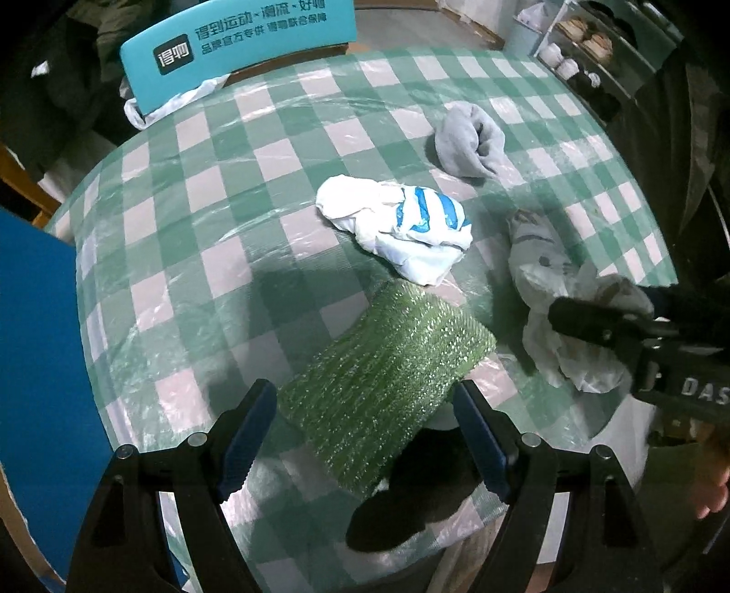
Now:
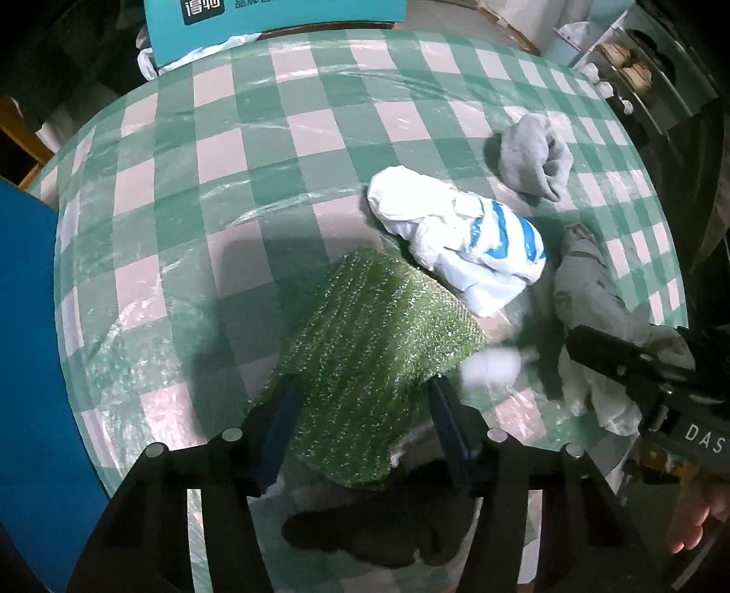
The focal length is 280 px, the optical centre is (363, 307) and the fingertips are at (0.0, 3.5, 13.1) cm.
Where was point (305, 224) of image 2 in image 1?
[275, 233]
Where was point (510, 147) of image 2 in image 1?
[442, 139]
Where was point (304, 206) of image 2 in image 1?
[273, 219]
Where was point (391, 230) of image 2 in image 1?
[340, 227]
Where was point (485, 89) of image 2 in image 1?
[424, 92]
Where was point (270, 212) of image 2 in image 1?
[248, 227]
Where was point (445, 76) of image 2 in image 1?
[386, 89]
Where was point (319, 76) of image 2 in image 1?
[276, 111]
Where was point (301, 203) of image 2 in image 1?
[271, 217]
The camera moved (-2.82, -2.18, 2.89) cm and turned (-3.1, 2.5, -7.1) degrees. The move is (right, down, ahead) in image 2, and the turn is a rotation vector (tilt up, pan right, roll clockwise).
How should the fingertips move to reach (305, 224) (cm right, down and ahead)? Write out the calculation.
In image 1: (275, 233)
Lens distortion: too large to triangulate
Estimated depth ≈ 13.9 cm
Right of the camera ≈ -3.0 cm
Down from the camera ≈ -4.3 cm
Offset = (right, down, depth) - fingertips = (-3.0, -4.3, 13.9) - (0.0, 3.5, 13.1) = (-3.0, -7.8, 0.8) cm
Between the fingers? no
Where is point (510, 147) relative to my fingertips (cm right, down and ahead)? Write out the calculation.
In image 1: (442, 139)
Lens distortion: too large to triangulate
Estimated depth ≈ 13.9 cm
Right of the camera ≈ 9.4 cm
Down from the camera ≈ -10.2 cm
Offset = (right, down, depth) - fingertips = (9.4, -10.2, 13.9) - (0.0, 3.5, 13.1) = (9.4, -13.7, 0.8) cm
Between the fingers? no
